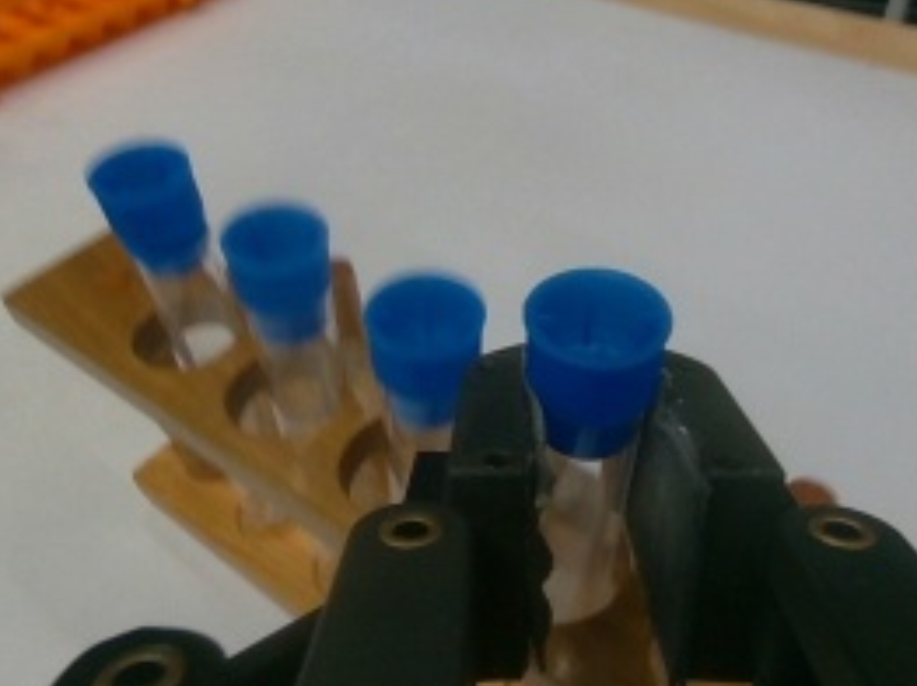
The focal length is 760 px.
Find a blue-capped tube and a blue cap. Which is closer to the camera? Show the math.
Blue-capped tube: at (138, 176), depth ≈ 12.5 cm
Blue cap: at (428, 313), depth ≈ 8.6 cm
Compare the depths: 8.6 < 12.5
Closer to the camera: blue cap
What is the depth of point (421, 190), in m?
0.329
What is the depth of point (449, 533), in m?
0.070
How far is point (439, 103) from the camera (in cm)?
37.7
